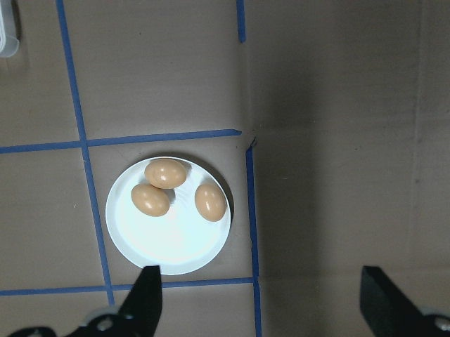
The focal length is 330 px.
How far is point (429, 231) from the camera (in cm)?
48.7
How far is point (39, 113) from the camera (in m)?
0.465
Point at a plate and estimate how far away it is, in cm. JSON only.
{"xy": [180, 241], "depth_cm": 50.0}
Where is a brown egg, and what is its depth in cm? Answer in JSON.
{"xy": [150, 200], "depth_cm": 44.9}
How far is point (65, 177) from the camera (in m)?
0.486
